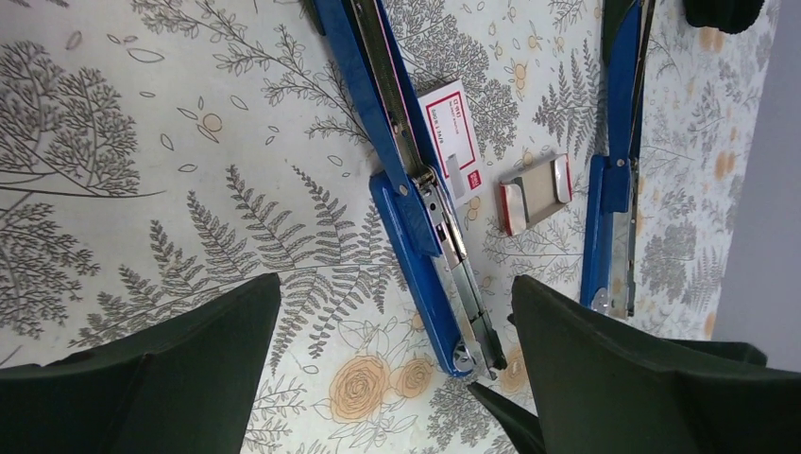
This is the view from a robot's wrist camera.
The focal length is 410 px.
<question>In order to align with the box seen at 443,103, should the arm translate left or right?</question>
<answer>The box seen at 443,103? right.</answer>
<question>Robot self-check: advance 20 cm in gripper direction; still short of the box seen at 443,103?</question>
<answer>Nope.</answer>
